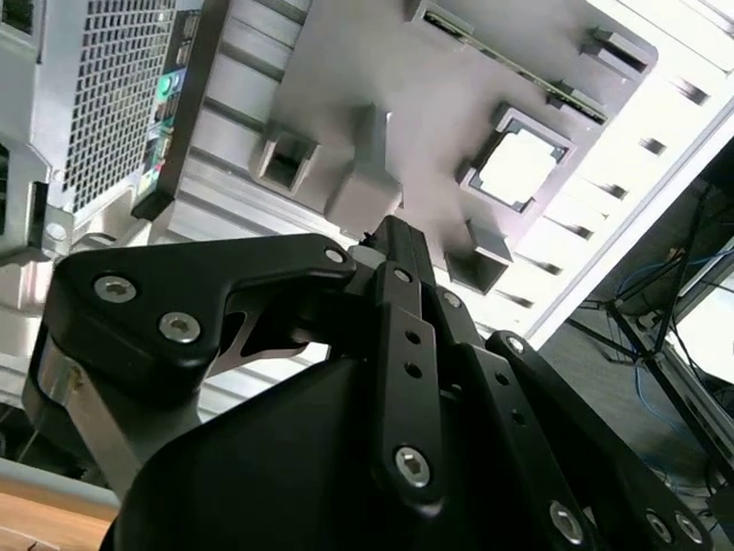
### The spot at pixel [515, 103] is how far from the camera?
The depth is 31.3 cm.

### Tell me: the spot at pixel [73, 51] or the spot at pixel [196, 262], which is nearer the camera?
The spot at pixel [196, 262].

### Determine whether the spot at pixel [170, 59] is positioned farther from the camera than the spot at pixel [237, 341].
yes

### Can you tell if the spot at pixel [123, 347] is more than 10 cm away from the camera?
no

